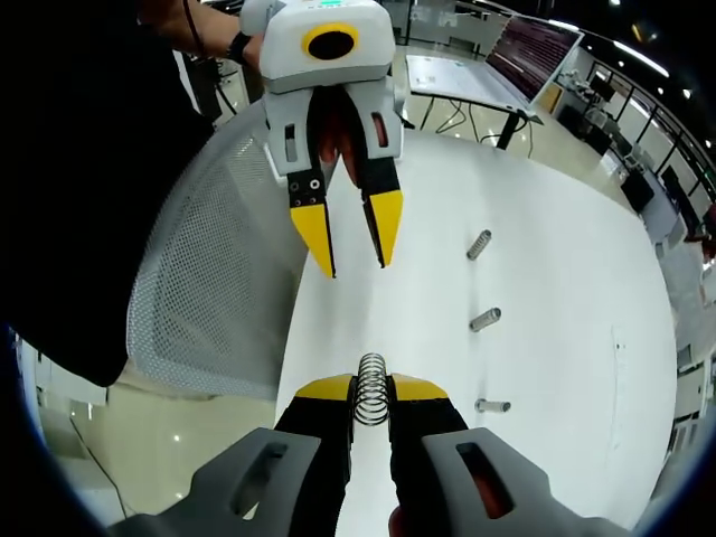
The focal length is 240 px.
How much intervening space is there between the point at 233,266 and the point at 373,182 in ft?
0.705

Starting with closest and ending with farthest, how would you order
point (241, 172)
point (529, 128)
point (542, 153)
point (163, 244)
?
point (163, 244) → point (241, 172) → point (542, 153) → point (529, 128)

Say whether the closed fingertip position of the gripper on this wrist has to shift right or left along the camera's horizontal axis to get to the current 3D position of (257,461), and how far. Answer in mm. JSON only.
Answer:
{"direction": "left", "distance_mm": 33}

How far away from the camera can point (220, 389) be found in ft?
0.556

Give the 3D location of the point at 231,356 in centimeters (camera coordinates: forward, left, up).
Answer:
(20.7, 14.2, -8.6)

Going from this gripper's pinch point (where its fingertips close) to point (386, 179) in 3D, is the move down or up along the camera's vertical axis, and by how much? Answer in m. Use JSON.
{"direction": "up", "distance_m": 0.118}

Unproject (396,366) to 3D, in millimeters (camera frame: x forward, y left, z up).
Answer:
(251, -33, -105)

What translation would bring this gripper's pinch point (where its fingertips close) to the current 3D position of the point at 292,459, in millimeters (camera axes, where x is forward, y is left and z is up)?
(-79, 24, 13)

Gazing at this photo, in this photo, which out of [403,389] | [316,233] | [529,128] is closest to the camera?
[403,389]

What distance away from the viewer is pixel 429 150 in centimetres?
43.6

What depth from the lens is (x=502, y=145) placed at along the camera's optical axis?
1.856 feet

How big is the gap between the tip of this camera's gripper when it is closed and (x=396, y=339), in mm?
144

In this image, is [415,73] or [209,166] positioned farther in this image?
[415,73]

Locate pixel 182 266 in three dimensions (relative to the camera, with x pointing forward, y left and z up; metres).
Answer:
(0.181, 0.180, 0.006)

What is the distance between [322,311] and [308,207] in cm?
17.1

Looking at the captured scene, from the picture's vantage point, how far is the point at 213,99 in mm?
1511

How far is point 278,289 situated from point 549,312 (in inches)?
16.39

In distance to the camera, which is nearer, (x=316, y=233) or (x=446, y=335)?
(x=316, y=233)

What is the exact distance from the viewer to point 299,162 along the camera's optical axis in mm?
126

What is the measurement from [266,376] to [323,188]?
217mm

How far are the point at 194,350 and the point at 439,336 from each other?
26.2cm

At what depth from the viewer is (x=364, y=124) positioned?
0.415ft

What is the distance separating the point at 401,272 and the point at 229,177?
257 mm

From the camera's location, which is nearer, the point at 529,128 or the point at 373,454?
the point at 373,454

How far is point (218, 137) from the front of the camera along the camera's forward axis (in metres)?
0.214

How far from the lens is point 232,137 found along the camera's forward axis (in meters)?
0.233

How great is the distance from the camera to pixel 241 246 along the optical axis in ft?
0.902
